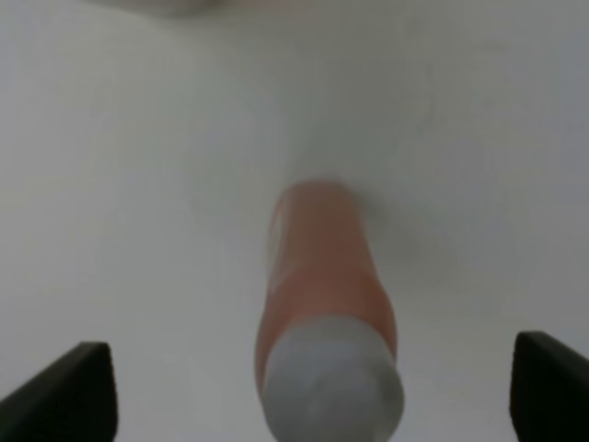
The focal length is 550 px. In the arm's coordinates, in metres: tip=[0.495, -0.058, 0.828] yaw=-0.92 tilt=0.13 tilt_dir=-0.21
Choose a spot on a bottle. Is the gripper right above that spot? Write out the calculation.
Bottle: at (323, 277)
Where the gripper would land: (315, 366)
Gap right in the image ~ 0.003 m
Gap up in the image ~ 0.017 m
Image right, in the arm's axes = (cos(yaw), sin(yaw)) = (cos(-0.92), sin(-0.92)) = (0.606, -0.796)
Image up, in the arm's axes = (-sin(yaw), cos(yaw)) = (0.796, 0.606)
Move = gap right * image right + gap up * image up = 0.003 * (0.606, -0.796) + 0.017 * (0.796, 0.606) = (0.015, 0.008) m
New position = tip + move = (0.495, -0.058) + (0.015, 0.008) = (0.510, -0.050) m
Distance to move = sqrt(0.015**2 + 0.008**2) = 0.017 m
Lined up (within 0.02 m)? 0.017 < 0.02, so yes
